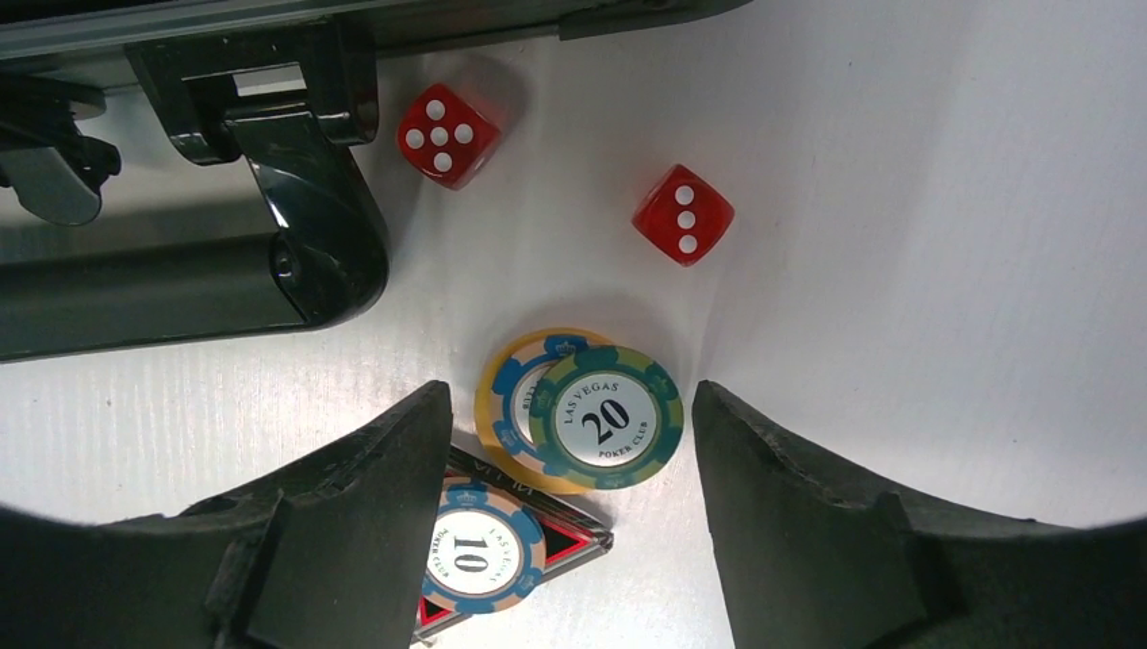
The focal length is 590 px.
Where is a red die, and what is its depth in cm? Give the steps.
Location: (448, 138)
Edge pixels: (409, 110), (479, 165)
Span in the image = √((479 - 409)² + (165 - 110)²) = 89 px
Actual span ≈ 1.9 cm
Depth = focal length · actual span / span in the image = 590 · 1.9 / 89 = 12.6 cm
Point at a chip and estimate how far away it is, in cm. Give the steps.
Location: (607, 413)
Edge pixels: (530, 417), (682, 417)
Span in the image = 682 - 530 = 152 px
Actual span ≈ 3.9 cm
Depth = focal length · actual span / span in the image = 590 · 3.9 / 152 = 15.1 cm
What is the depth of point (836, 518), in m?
0.069
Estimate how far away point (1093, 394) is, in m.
0.154
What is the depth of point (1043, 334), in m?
0.150
